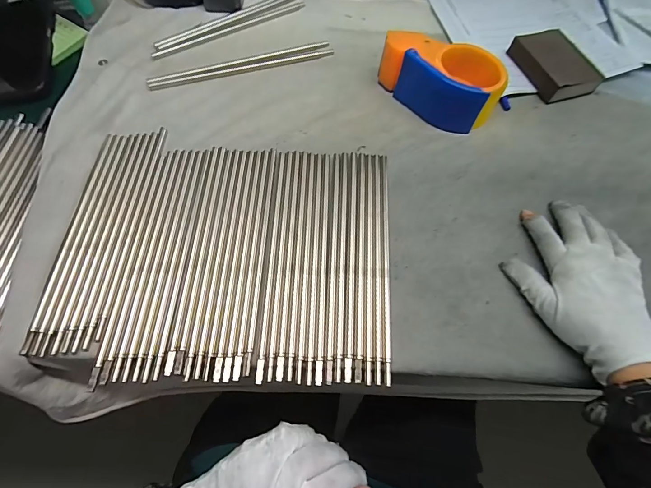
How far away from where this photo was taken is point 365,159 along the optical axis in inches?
15.55

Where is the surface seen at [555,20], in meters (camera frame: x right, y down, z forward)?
(0.330, -0.321, 0.519)

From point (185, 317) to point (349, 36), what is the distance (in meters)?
0.431

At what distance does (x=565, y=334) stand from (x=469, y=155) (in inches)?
8.20

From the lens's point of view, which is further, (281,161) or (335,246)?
(281,161)

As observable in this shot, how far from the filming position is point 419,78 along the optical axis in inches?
15.86

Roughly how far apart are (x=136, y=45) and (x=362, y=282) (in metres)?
0.442

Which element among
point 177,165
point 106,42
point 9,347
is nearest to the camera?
point 9,347

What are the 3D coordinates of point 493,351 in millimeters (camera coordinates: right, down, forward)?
(142, 91, 307)

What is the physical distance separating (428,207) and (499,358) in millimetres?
156

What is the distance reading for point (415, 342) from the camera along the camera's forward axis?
0.308 m

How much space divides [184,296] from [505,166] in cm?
36.2

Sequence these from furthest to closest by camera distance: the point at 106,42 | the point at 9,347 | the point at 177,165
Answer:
the point at 106,42, the point at 177,165, the point at 9,347

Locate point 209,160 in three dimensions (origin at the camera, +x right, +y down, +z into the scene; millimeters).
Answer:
(-126, -90, 392)

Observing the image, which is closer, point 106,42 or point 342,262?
point 342,262

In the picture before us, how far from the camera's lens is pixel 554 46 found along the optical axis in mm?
463

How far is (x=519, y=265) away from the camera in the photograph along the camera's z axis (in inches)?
12.97

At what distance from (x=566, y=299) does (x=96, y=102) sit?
0.518 metres

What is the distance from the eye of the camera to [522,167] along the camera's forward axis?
1.329 feet

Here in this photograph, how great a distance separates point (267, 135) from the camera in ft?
1.369

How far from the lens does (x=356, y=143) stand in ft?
1.340

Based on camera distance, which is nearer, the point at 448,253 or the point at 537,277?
the point at 537,277

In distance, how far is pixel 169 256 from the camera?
1.104 ft
